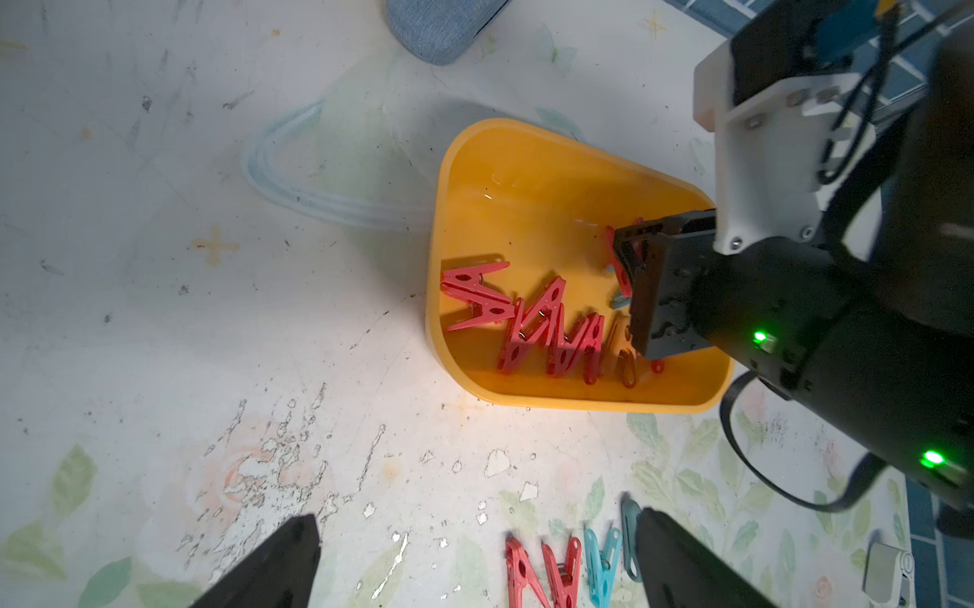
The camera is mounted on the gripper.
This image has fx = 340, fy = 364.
Would a small leftward step of the gripper, as seen by the wrist camera, shrink its side-to-side gap to the red A-shaped plastic clothespin @ column 563, row 349? No
A gripper heading camera-right to come level with the red A-shaped plastic clothespin @ column 563, row 349 halts here. Which error is this, overshot or stopped short? Stopped short
